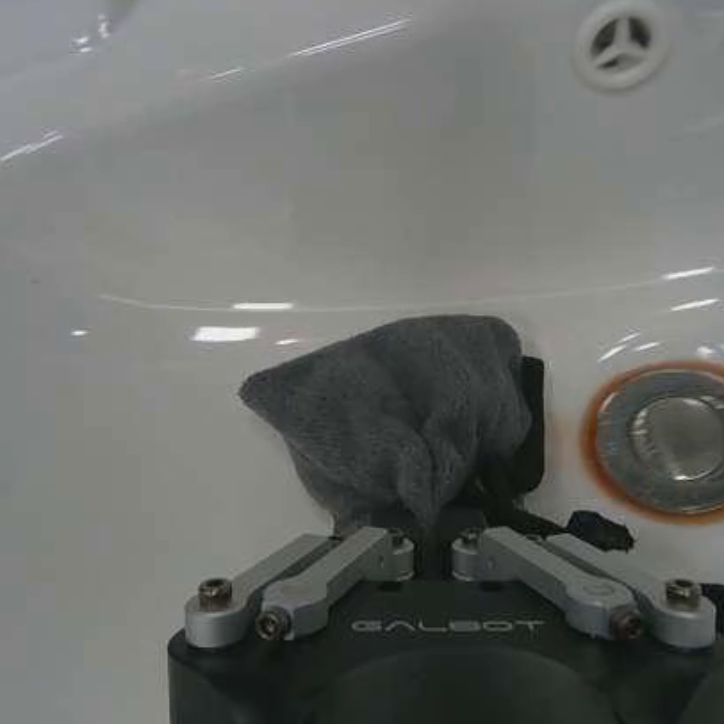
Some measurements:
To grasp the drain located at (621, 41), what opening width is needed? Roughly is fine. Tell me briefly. Close to 3 centimetres.
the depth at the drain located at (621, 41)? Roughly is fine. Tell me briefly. Maybe 21 centimetres.
